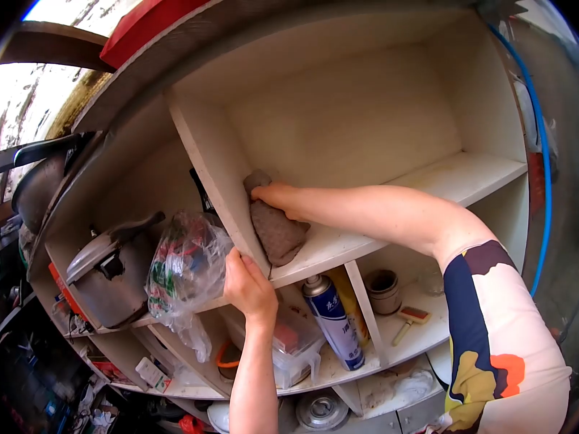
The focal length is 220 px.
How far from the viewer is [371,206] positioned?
10.39 inches

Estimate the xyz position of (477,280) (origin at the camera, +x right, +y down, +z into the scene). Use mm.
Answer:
(162, 52, 134)

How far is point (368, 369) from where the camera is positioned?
0.45 m

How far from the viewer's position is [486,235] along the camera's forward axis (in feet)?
0.52

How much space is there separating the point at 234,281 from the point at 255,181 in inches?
7.69

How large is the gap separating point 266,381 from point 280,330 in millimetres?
236

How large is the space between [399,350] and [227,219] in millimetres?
524

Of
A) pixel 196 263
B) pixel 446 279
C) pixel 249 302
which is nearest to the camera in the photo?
pixel 446 279

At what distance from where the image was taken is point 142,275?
46.5 cm

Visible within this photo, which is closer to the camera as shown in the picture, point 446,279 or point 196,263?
point 446,279

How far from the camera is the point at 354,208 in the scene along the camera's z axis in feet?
0.92

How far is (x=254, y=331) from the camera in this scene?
0.32 meters

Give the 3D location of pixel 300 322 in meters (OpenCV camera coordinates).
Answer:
(0.029, 0.281, 0.549)

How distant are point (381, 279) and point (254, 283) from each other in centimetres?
46.8

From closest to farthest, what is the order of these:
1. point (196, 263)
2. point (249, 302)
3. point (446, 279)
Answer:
point (446, 279) → point (249, 302) → point (196, 263)

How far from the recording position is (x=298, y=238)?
413 mm

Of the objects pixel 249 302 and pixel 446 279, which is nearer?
pixel 446 279

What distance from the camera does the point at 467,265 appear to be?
0.503ft

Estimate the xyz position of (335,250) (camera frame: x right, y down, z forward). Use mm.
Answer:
(74, 53, 350)

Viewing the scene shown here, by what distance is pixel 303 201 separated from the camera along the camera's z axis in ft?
1.11

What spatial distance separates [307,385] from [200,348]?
308 mm

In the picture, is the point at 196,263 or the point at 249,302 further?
the point at 196,263

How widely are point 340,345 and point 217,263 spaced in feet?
1.03
